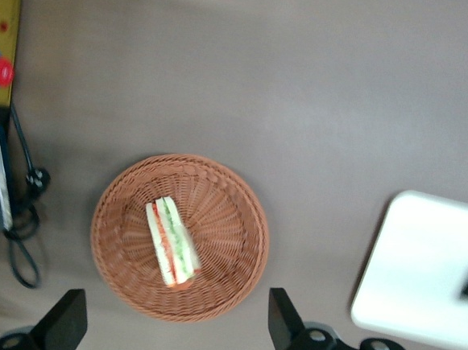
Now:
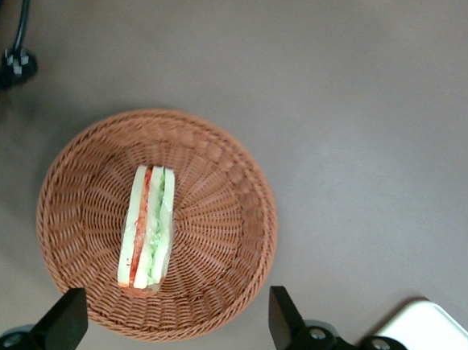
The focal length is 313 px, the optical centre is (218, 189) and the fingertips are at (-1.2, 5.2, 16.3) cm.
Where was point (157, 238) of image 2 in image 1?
[179, 246]
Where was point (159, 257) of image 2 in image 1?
[187, 257]
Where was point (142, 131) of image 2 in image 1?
[136, 181]
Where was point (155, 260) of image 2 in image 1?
[184, 260]
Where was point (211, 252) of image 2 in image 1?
[225, 237]
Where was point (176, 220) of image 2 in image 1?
[189, 227]
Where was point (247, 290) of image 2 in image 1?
[260, 251]
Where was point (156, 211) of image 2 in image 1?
[171, 228]
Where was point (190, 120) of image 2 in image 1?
[161, 159]
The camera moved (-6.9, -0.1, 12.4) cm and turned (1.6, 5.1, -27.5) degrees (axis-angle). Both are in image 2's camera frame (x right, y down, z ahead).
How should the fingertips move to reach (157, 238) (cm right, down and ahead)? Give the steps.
Match in image 1: (179, 246)
Lens distortion: small
With the camera's turn undone = (179, 246) rotated by (-1.6, -5.1, 27.5) degrees = (126, 224)
Parallax in x = 126 − 157 = -31 px
Pixels from centre = 126 − 218 = -92 px
Depth = (focal length × move right − pixels from centre × move ahead) ÷ parallax = (313 × (-6.9) − (-92) × 12.4) ÷ (-31) = (-2159.7 − (-1140.8)) ÷ (-31) = -1018.9 ÷ (-31) = 32.9 cm
Right of the camera = (x − centre x) × depth ÷ focal length = (157 − 218) × 32.9 ÷ 313 = -6.4 cm
Down from the camera = (y − centre y) × depth ÷ focal length = (238 − 189) × 32.9 ÷ 313 = 5.2 cm
From the fingertips = (right, down, depth) − fingertips = (-6.4, 5.2, 32.9) − (-1.2, 5.2, 16.3) = (-5.2, 0.0, 16.6) cm
Between the fingers? no
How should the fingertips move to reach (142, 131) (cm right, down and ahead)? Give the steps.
Match in image 1: (136, 181)
Lens distortion: small
With the camera's turn undone = (136, 181) rotated by (-1.6, -5.1, 27.5) degrees = (118, 145)
Parallax in x = 118 − 142 = -24 px
Pixels from centre = 118 − 218 = -100 px
Depth = (focal length × move right − pixels from centre × move ahead) ÷ parallax = (313 × (-6.9) − (-100) × 12.4) ÷ (-24) = (-2159.7 − (-1240)) ÷ (-24) = -919.7 ÷ (-24) = 38.3 cm
Right of the camera = (x − centre x) × depth ÷ focal length = (142 − 218) × 38.3 ÷ 313 = -9.3 cm
Down from the camera = (y − centre y) × depth ÷ focal length = (131 − 189) × 38.3 ÷ 313 = -7.1 cm
From the fingertips = (right, down, depth) − fingertips = (-9.3, -7.1, 38.3) − (-1.2, 5.2, 16.3) = (-8.1, -12.3, 22.0) cm
Between the fingers? no
